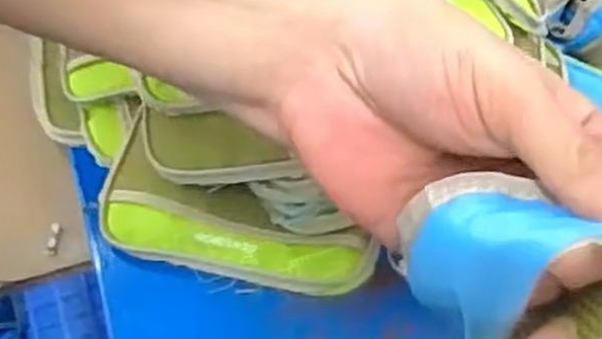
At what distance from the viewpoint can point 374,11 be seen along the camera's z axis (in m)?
0.252

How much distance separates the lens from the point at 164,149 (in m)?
0.541

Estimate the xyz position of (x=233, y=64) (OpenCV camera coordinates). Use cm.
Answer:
(-2.1, -3.5, 27.0)

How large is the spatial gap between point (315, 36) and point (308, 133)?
0.102 ft

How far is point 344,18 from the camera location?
0.255 metres

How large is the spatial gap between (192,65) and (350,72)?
2.39 inches

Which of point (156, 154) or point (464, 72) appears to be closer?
point (464, 72)

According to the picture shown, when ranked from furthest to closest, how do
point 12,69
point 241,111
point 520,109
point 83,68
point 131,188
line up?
1. point 12,69
2. point 83,68
3. point 131,188
4. point 241,111
5. point 520,109

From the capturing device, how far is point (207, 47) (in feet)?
0.902

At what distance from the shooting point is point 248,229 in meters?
0.544

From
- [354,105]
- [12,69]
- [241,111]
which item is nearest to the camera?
[354,105]

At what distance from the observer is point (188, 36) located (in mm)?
278

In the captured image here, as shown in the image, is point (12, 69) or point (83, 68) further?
point (12, 69)

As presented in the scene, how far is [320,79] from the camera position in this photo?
25.6cm

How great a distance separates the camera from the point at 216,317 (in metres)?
0.524

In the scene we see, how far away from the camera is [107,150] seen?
2.039 feet

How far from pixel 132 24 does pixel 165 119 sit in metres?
0.253

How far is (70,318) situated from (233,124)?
1.596 ft

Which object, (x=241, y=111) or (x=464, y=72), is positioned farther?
(x=241, y=111)

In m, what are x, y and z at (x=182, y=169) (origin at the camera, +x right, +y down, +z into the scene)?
(-0.073, 0.000, 0.532)

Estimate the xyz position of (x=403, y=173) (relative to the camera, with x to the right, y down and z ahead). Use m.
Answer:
(0.034, 0.001, 0.258)

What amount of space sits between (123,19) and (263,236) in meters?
0.268

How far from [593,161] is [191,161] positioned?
354mm
